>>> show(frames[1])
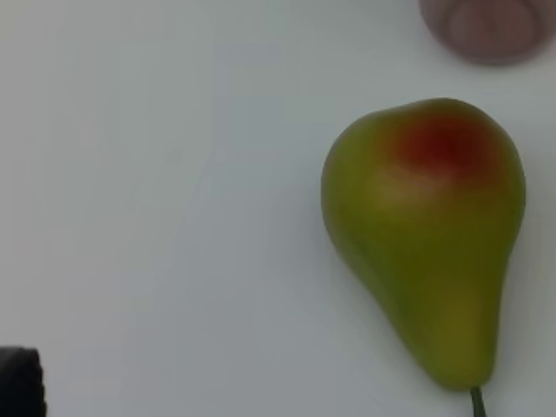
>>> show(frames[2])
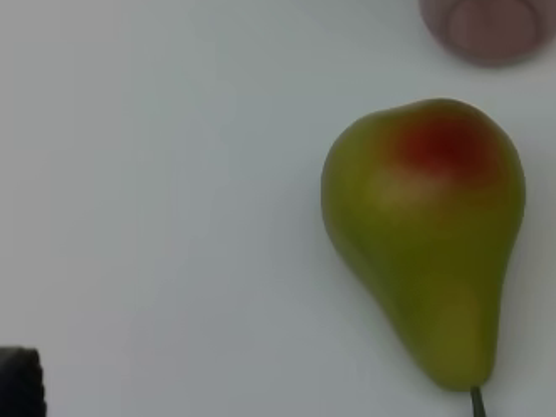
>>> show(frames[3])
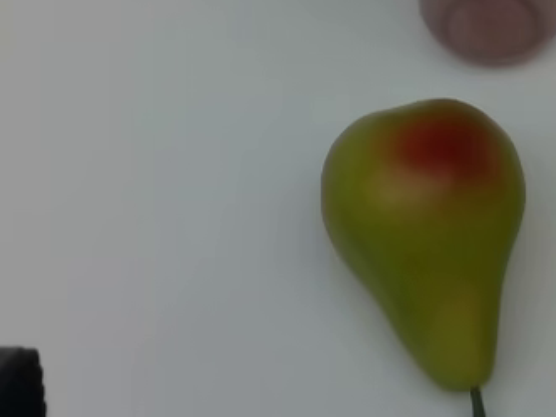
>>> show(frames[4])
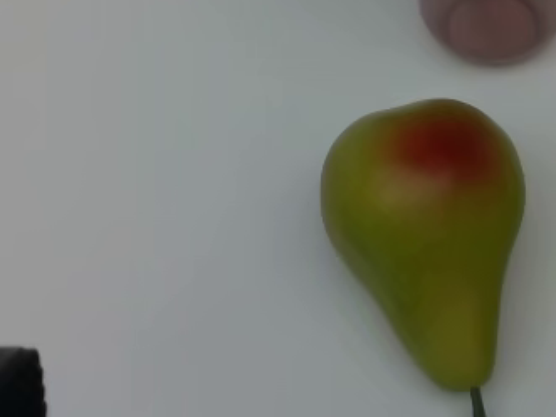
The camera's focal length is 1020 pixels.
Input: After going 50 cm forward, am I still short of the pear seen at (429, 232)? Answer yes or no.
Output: No
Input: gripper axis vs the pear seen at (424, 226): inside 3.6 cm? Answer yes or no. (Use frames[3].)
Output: No
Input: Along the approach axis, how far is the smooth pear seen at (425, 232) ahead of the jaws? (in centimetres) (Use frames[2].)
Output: Roughly 19.1 cm
